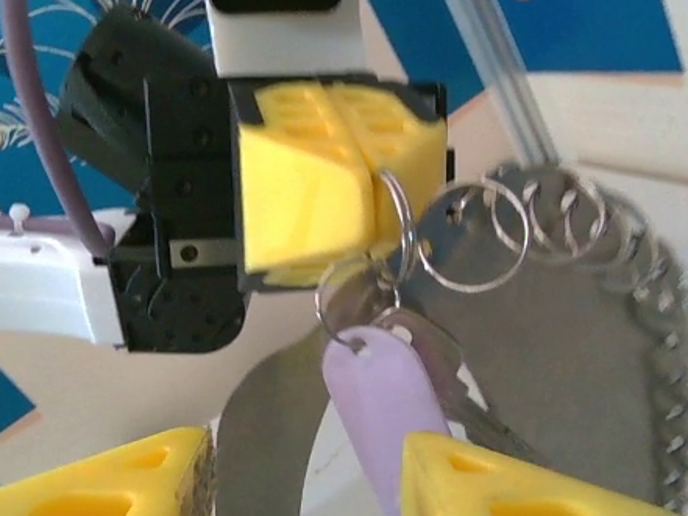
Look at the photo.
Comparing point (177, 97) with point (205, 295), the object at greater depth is point (205, 295).
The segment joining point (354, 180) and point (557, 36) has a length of 0.726 m.
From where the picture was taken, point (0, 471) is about 0.766 m away.
